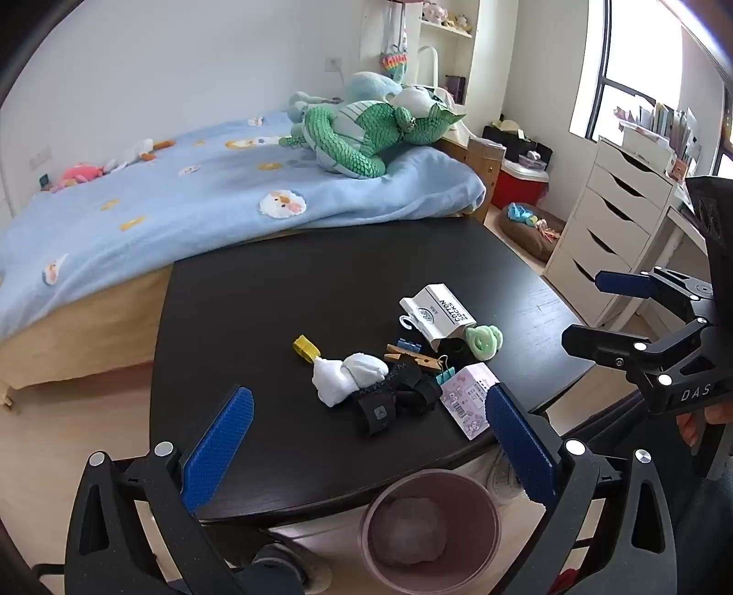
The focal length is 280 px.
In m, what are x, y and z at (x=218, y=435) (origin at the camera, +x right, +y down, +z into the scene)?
(-0.051, 0.042, 0.078)

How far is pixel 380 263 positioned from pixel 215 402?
29.0 centimetres

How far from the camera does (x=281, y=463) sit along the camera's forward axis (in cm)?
20.9

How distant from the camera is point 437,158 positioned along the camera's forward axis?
0.557 meters

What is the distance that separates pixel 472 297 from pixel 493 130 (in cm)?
159.0

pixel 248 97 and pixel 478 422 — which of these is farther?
pixel 248 97

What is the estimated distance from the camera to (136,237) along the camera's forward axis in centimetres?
36.2

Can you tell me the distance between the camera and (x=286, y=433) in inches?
9.05

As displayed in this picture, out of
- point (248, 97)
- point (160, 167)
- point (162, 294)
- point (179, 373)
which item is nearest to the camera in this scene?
point (179, 373)

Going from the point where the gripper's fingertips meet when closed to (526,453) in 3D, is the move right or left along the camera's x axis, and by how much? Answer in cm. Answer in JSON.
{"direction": "right", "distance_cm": 5.0}

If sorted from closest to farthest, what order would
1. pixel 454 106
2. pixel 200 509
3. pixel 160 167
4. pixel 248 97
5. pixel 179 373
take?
pixel 200 509
pixel 179 373
pixel 160 167
pixel 248 97
pixel 454 106

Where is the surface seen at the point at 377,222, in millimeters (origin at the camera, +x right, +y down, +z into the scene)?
(13, -159, 492)

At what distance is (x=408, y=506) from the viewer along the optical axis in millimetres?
458

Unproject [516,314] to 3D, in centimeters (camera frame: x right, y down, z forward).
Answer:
(20.5, 0.5, 35.8)

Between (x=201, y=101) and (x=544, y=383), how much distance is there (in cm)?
167.1

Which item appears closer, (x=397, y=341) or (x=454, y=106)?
(x=397, y=341)

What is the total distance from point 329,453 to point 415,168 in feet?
1.831

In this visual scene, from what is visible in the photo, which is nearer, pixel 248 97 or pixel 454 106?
pixel 248 97

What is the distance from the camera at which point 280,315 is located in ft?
1.073

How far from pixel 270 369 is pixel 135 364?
52.6 centimetres

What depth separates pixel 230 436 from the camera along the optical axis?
85mm

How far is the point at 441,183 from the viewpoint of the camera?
0.525 m

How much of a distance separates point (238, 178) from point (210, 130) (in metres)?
0.836

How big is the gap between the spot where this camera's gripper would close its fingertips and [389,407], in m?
0.108

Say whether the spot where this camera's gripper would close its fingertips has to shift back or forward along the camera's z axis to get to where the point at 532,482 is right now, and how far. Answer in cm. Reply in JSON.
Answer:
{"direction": "back", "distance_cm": 6.7}

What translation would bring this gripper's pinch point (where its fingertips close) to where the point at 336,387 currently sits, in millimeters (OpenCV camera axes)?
(-29, 32, 108)

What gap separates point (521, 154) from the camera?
128.7cm
